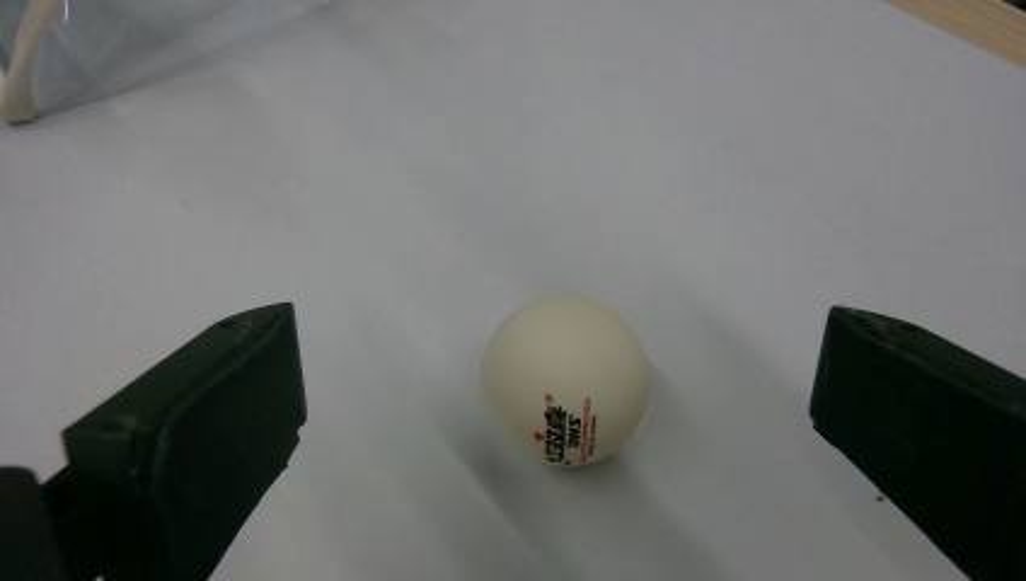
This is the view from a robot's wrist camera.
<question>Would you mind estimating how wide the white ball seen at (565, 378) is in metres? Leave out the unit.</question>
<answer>0.037</answer>
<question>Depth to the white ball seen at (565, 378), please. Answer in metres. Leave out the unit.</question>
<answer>0.108</answer>
